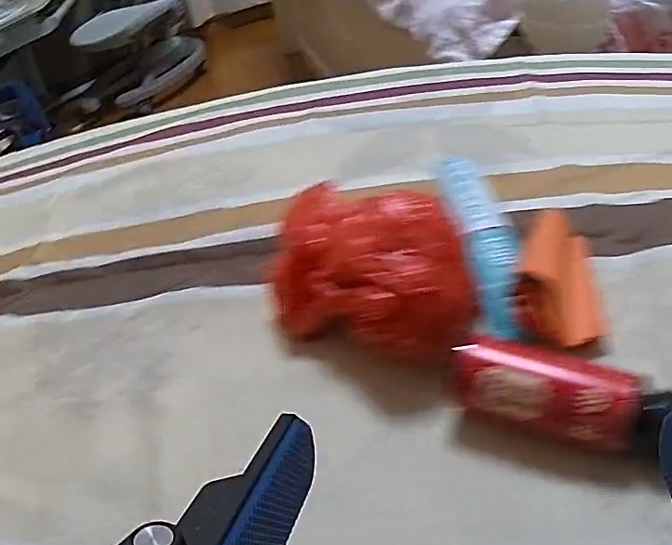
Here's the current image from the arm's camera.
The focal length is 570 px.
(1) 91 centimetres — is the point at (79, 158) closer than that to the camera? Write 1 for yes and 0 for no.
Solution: 1
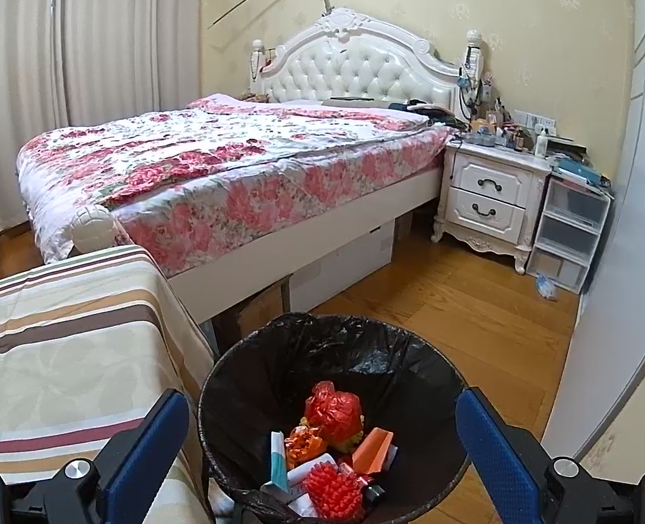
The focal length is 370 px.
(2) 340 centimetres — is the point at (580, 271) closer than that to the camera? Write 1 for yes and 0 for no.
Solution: 1
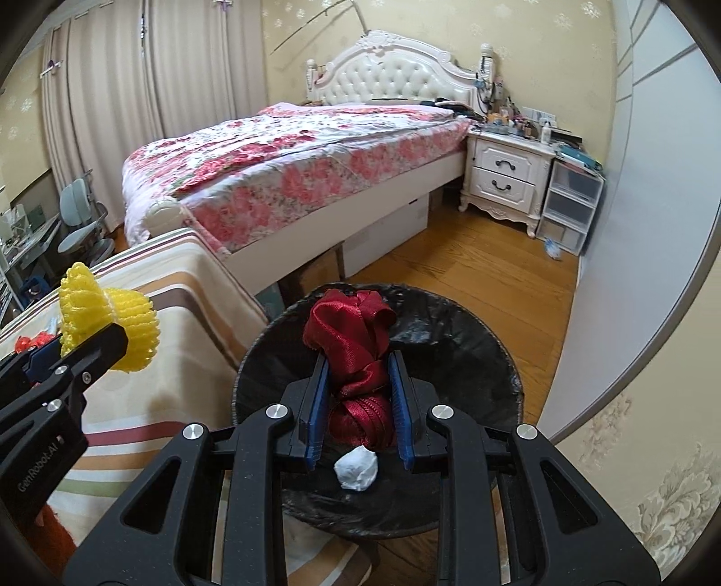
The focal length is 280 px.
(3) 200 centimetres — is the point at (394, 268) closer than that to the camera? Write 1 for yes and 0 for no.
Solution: 1
